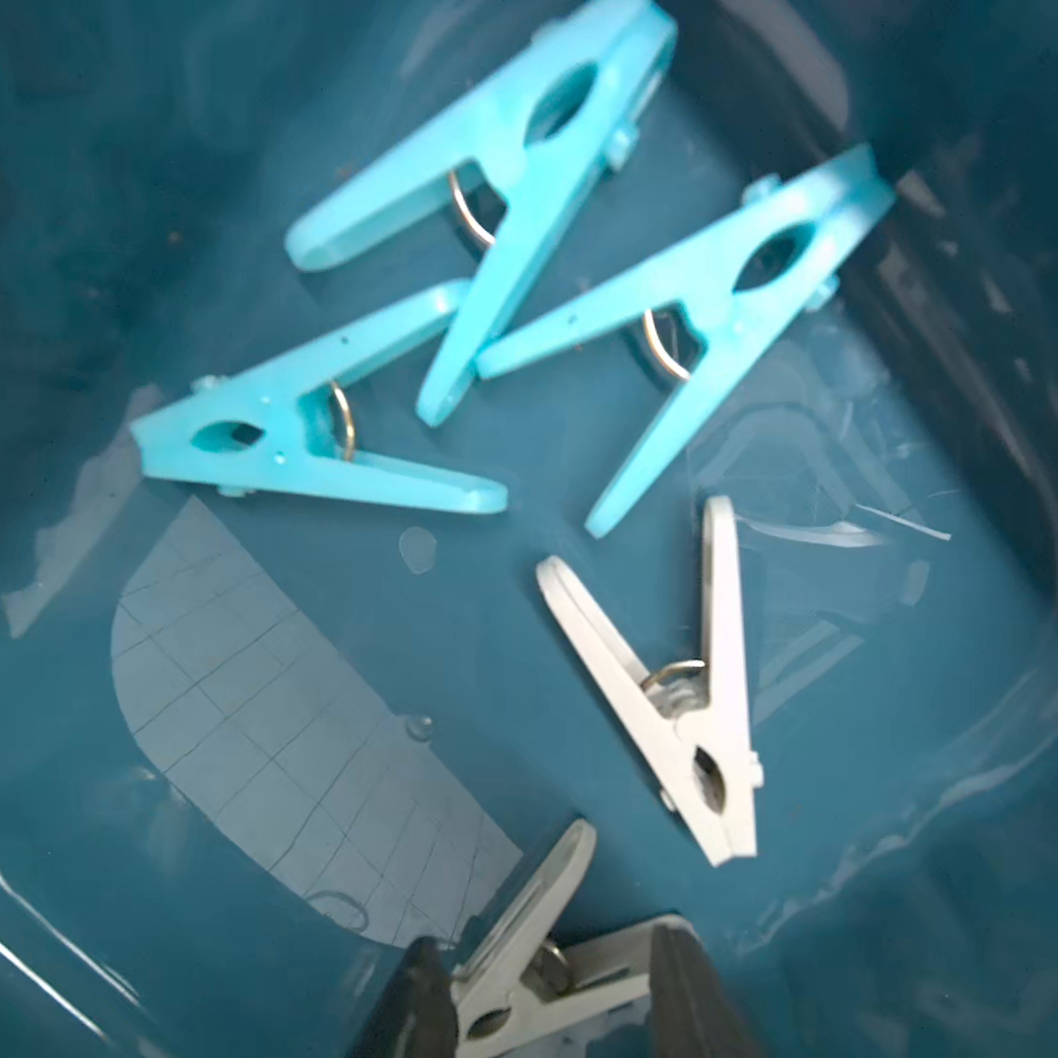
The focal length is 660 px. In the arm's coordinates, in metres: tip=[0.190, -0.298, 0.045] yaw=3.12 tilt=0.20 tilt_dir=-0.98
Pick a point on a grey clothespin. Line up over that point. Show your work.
Grey clothespin: at (522, 982)
Where the gripper would land: (545, 830)
Gap right in the image ~ -0.004 m
Gap up in the image ~ -0.027 m
Image right, in the arm's axes = (cos(yaw), sin(yaw)) = (cos(3.12), sin(3.12)) = (-1.000, 0.022)
Image up, in the arm's axes = (-sin(yaw), cos(yaw)) = (-0.022, -1.000)
Move = gap right * image right + gap up * image up = -0.004 * (-1.000, 0.022) + (-0.027) * (-0.022, -1.000) = (0.005, 0.027) m
Target = tip + move = (0.190, -0.298) + (0.005, 0.027) = (0.195, -0.271) m
Length of the move = sqrt(0.005**2 + 0.027**2) = 0.027 m
Lined up before the move (within 0.02 m)? 0.027 >= 0.02, so no
